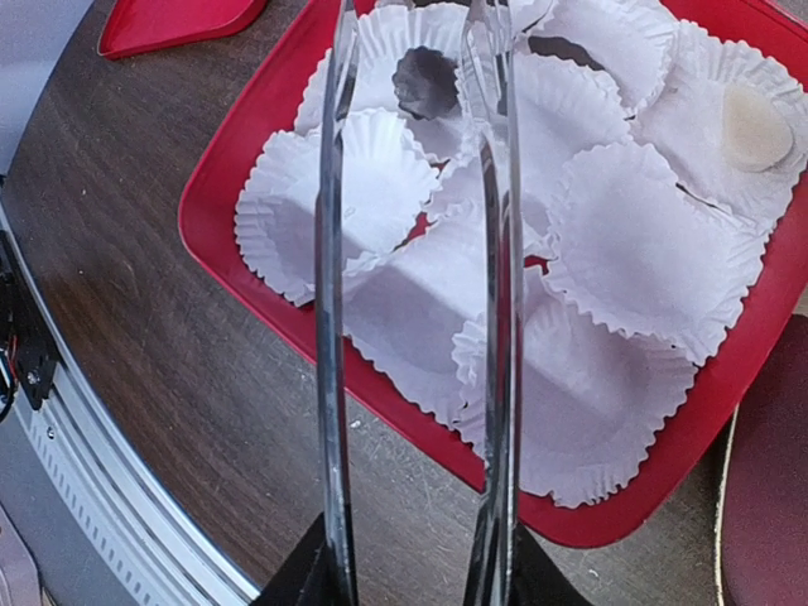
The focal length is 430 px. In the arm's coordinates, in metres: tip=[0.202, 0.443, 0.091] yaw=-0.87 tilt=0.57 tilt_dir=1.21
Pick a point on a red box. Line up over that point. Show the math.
Red box: pixel (265, 110)
Where the gripper would land: (473, 448)
Offset right in the image ≈ -0.064 m
Offset up in the image ≈ 0.130 m
Image right, in the arm's axes = (cos(yaw), sin(yaw)) = (cos(-0.87), sin(-0.87)) = (0.645, -0.764)
Image up, in the arm's axes = (-sin(yaw), cos(yaw)) = (0.764, 0.645)
Move = offset right × image right + offset up × image up = -0.064 × (0.645, -0.764) + 0.130 × (0.764, 0.645) = (0.058, 0.133) m
Target = tip + move = (0.202, 0.443) + (0.058, 0.133) = (0.260, 0.576) m
Length of the move = √(0.058² + 0.133²) = 0.145 m
Lined up to begin with (within 0.02 m)? 0.145 ≥ 0.02, so no
